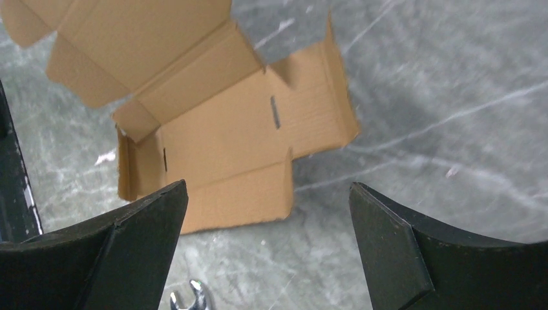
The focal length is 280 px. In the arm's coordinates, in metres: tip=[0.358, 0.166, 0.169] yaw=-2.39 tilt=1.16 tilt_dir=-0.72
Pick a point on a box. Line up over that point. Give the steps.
Box: pixel (223, 115)
Spot straight below the gripper: (308, 211)
Offset right in the picture ≈ -0.084 m
Offset up in the picture ≈ 0.100 m
Picture right, in the arm's axes = (cos(yaw), sin(yaw)) = (cos(-2.39), sin(-2.39)) = (-0.731, -0.683)
Picture up, in the arm's axes = (-sin(yaw), cos(yaw)) = (0.683, -0.731)
Move = offset right × picture right + offset up × picture up = -0.084 × (-0.731, -0.683) + 0.100 × (0.683, -0.731) = (0.130, -0.016) m
Goal = tip + move = (0.358, 0.166) + (0.130, -0.016) = (0.488, 0.150) m
Length of the move = √(0.130² + (-0.016)²) = 0.131 m
Lined up to begin with (within 0.02 m)? 0.131 ≥ 0.02, so no
